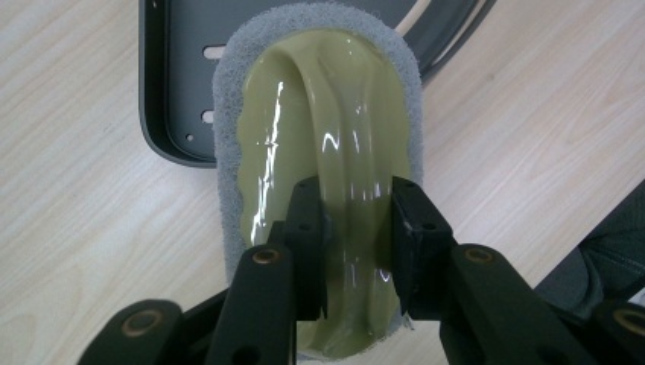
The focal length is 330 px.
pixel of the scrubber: (320, 152)
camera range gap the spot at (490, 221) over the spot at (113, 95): 46 mm
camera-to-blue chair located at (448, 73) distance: Not in this picture
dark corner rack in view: Yep
